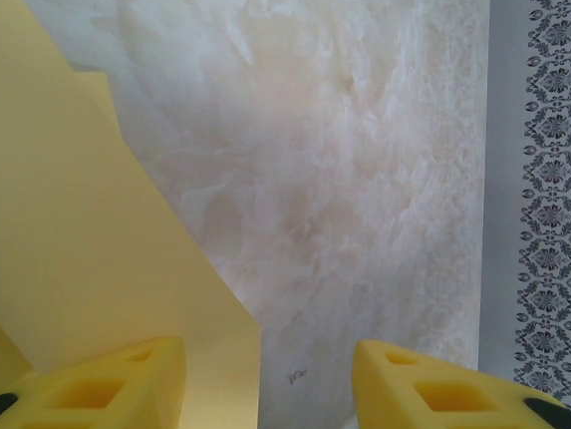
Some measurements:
Estimate the real-world distance between the spot at 55,16 and the spot at 398,65.
=> I get 23.0 centimetres.
how about the spot at 460,148, is it farther than 20 centimetres from the camera
Return a boolean.
=> true
Estimate the distance between the camera and the spot at 198,195.
=> It's roughly 13.4 centimetres from the lens.
Judging from the image, how far is the spot at 94,22 from the spot at 477,304?
=> Looks like 56.1 centimetres.
how far is the spot at 340,14 from the spot at 460,148 in real life
=> Close to 26.8 centimetres.
Let me know the depth of the spot at 94,22.
=> Roughly 10.2 centimetres from the viewpoint.
Camera-to-spot at 398,65 range?
=> It's roughly 27.2 centimetres from the lens.
